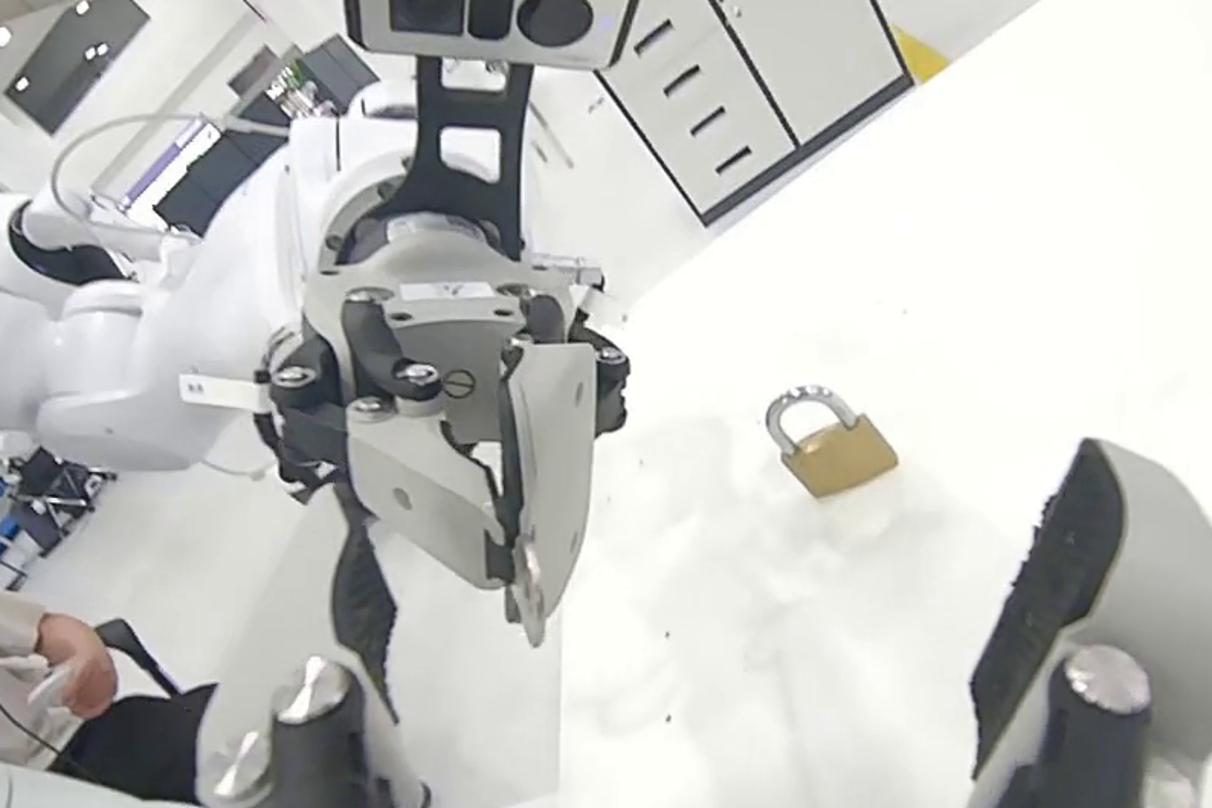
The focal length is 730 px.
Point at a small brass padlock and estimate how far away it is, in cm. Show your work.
Position in the image: (850, 452)
Edges: (789, 469), (859, 415)
Span in pixels = √((859 − 789)² + (469 − 415)²) = 88 px
Actual span ≈ 4.0 cm
Depth = focal length × actual span / span in pixels = 730 × 4.0 / 88 = 33.2 cm
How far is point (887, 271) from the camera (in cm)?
42.9
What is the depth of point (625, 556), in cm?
42.3
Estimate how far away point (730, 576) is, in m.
0.359
